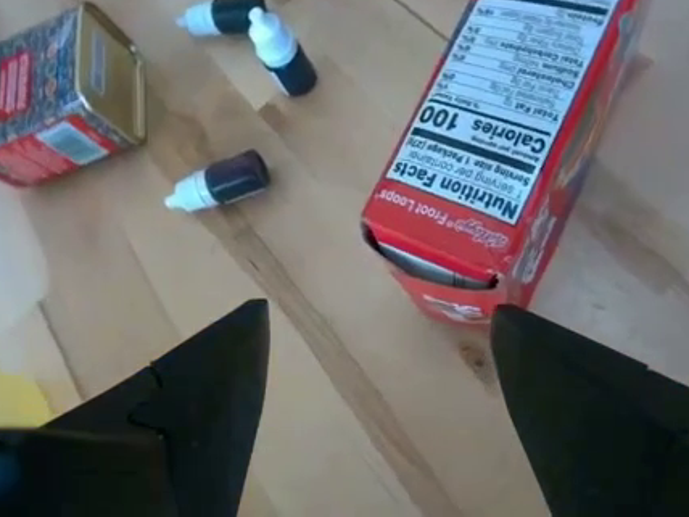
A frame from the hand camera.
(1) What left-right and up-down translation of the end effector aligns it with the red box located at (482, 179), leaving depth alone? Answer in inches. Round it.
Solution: 1 to the right; 1 up
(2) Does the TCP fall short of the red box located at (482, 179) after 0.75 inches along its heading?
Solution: yes
